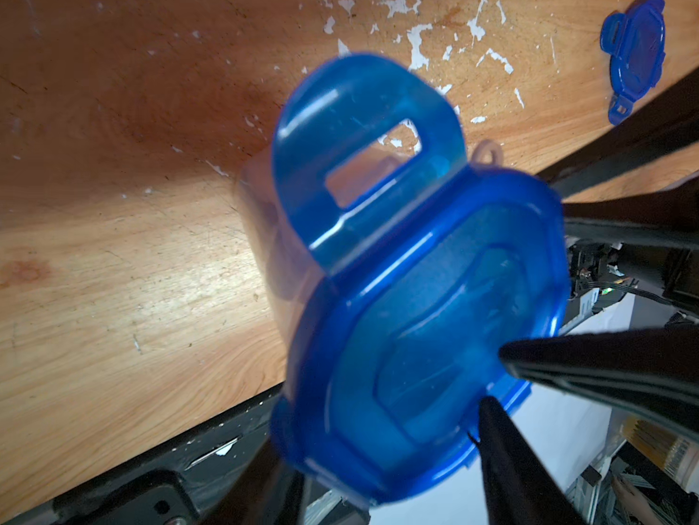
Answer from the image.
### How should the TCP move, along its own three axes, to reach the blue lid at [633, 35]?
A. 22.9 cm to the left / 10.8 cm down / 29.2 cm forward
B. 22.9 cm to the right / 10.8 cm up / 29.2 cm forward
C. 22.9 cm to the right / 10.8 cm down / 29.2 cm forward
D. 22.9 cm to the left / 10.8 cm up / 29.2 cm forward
B

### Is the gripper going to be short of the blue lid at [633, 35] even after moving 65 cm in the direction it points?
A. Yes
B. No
B

